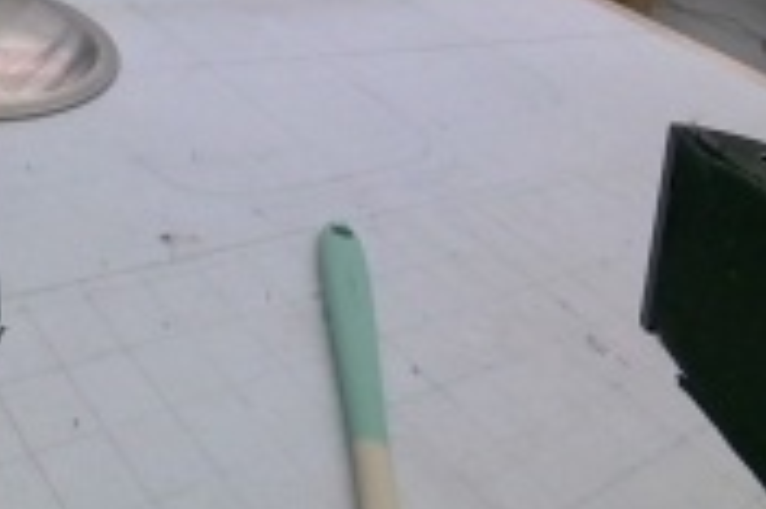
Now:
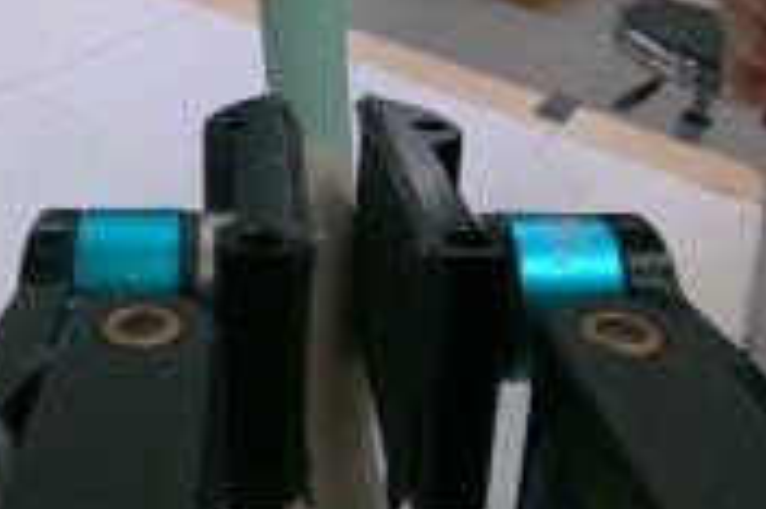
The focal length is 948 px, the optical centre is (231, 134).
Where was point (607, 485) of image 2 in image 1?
on the gripper
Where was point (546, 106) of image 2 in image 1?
out of view
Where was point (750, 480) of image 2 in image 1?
on the gripper
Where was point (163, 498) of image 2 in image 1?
on the gripper
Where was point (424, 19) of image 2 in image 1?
out of view
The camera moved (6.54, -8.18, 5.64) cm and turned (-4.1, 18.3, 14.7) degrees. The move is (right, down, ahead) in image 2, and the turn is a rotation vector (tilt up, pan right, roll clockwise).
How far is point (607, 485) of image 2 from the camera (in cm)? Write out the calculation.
In image 1: it moves with the camera, so can't triangulate
Depth by eye ≈ 6.0 cm
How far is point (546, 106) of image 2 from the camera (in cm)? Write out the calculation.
In image 1: out of view, so can't triangulate
Depth by eye ≈ 64.5 cm
